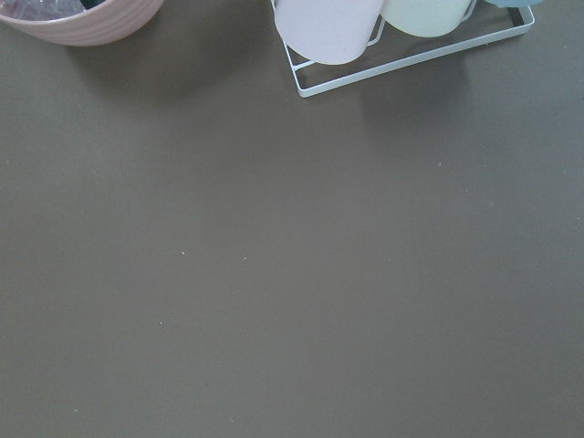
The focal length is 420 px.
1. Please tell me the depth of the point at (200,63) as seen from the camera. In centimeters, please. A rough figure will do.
About 42 cm.
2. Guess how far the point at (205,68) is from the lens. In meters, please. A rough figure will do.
About 0.42 m.
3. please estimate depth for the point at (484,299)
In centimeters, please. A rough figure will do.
About 37 cm.
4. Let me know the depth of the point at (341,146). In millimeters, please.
About 397 mm.
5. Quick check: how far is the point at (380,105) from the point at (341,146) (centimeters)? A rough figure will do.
About 5 cm.
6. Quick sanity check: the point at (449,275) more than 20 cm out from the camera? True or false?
True.
